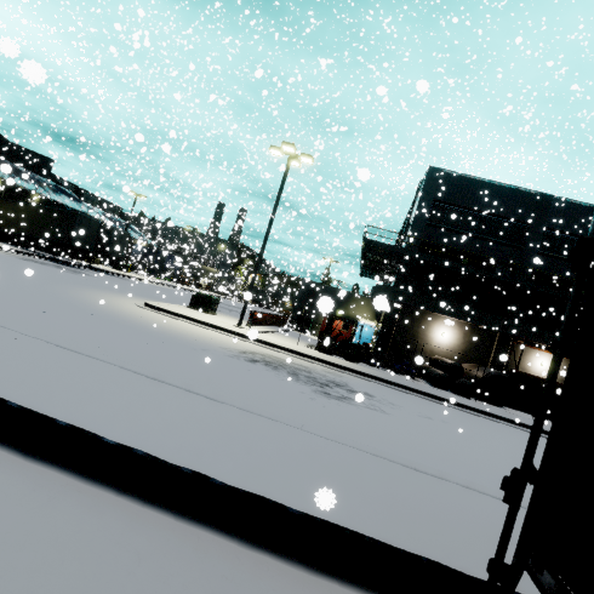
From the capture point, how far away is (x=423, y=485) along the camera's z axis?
5307 mm

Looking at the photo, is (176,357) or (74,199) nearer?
(176,357)

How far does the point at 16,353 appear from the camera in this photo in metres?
5.89

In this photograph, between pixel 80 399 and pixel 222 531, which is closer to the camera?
pixel 222 531

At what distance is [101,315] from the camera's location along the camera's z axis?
43.5ft

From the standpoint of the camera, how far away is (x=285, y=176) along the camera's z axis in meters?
21.4

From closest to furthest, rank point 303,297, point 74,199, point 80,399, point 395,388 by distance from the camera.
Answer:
point 80,399 < point 395,388 < point 303,297 < point 74,199

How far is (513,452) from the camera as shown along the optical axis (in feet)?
35.4

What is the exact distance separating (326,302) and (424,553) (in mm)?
2870

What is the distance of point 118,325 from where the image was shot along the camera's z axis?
1238 centimetres

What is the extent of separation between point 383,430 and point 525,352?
23001mm

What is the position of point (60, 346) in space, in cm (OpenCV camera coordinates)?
(-417, 88, 695)

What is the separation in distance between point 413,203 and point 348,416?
103ft

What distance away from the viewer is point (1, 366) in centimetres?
517

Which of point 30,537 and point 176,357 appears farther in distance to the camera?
point 176,357

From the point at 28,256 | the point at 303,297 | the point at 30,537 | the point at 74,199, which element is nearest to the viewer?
the point at 30,537

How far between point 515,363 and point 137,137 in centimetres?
2655

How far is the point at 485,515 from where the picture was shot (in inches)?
192

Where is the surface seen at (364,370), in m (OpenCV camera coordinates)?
(3.23, 3.53, 18.35)

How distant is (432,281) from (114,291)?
70.1 ft

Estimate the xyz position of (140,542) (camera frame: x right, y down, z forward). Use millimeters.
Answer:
(-1343, 2112, 3320)

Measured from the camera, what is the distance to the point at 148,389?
5.98m

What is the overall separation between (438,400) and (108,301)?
1542 cm
